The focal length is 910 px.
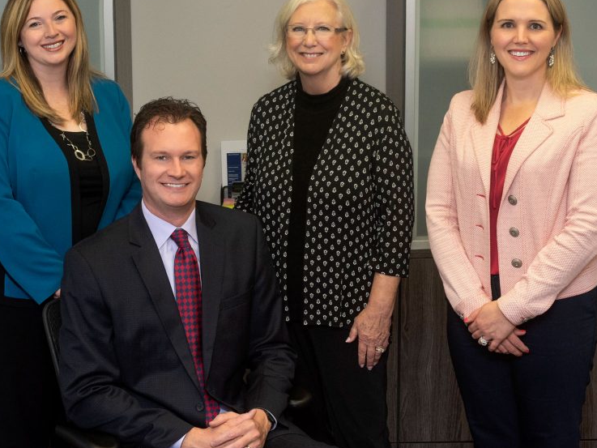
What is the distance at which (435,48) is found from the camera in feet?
11.1

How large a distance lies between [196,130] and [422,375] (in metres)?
1.74

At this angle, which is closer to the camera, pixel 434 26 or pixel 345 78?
pixel 345 78

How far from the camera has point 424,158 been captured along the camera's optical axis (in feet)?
11.4

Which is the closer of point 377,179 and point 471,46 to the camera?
point 377,179

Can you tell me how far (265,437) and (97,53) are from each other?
5.70 ft

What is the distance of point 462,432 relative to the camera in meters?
3.61

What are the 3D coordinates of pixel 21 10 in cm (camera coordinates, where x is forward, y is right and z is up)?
(248, -76, 59)

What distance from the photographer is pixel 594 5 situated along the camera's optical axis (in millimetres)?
3357

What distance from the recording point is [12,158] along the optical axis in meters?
2.47

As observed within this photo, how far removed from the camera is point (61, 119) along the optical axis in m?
2.54

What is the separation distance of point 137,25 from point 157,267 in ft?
5.73

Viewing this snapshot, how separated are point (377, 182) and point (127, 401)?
0.89 metres

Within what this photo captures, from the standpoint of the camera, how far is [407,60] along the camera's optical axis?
3325mm

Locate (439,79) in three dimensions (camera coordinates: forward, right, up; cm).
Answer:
(340, 53, 54)

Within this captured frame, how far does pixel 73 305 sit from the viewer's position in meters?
2.15

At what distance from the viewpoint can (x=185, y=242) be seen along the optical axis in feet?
7.39

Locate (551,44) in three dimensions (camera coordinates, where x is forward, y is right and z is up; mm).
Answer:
(2297, 640, 453)

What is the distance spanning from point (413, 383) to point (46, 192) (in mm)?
1742

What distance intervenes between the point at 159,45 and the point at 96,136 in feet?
3.90

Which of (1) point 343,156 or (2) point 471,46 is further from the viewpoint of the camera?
(2) point 471,46
